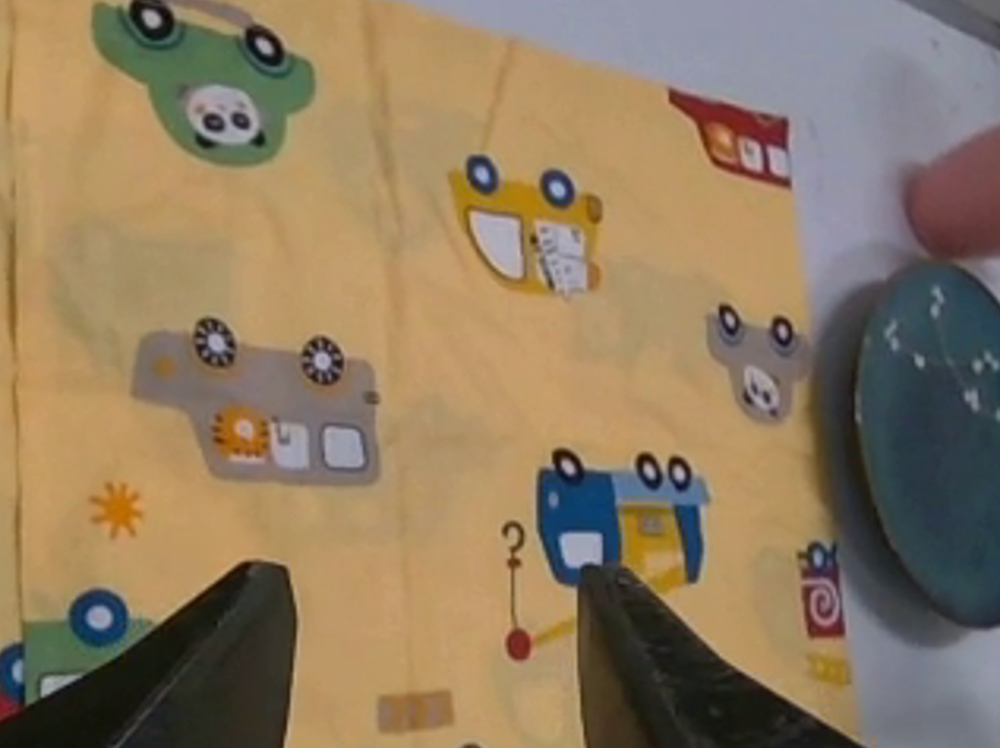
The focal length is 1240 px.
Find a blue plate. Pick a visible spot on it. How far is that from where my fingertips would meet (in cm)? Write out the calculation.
Where the fingertips would meet: pixel (427, 585), depth ≈ 14.9 cm
Blue plate: pixel (947, 386), depth ≈ 73.8 cm
Ahead = object depth − fingertip depth = 73.8 − 14.9 = 58.9 cm
Right of the fingertips ≈ 28.9 cm
Down from the fingertips ≈ -5.4 cm
Distance = √(ahead² + right² + down²) = √(58.9² + 28.9² + (-5.4)²) = 65.8 cm
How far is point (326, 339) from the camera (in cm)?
47.2
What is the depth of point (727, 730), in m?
0.091
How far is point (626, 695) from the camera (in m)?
0.104
